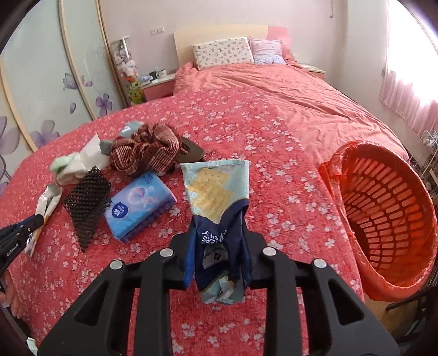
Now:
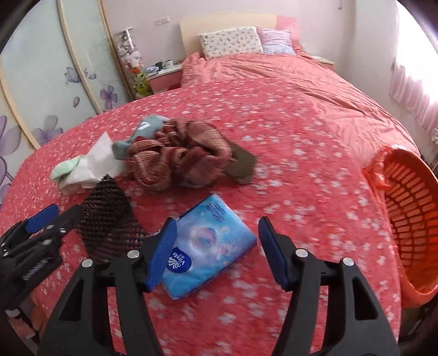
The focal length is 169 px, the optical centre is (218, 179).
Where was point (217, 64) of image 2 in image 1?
[208, 74]
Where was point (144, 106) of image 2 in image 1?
[131, 114]
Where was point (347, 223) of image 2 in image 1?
[288, 205]
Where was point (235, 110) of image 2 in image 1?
[203, 116]
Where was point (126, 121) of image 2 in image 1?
[115, 127]
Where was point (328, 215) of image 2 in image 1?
[267, 198]
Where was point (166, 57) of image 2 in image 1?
[160, 67]
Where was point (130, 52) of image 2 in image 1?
[126, 61]
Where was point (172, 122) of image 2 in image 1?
[144, 126]
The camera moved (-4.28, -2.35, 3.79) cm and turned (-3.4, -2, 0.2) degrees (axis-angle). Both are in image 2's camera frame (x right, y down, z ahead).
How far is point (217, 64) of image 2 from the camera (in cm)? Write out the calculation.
In image 1: (208, 74)
Lens distortion: too large to triangulate
Depth by eye ≈ 128.4 cm
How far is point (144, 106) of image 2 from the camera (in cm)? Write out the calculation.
In image 1: (131, 114)
Lens distortion: too large to triangulate
Depth by eye ≈ 31.2 cm
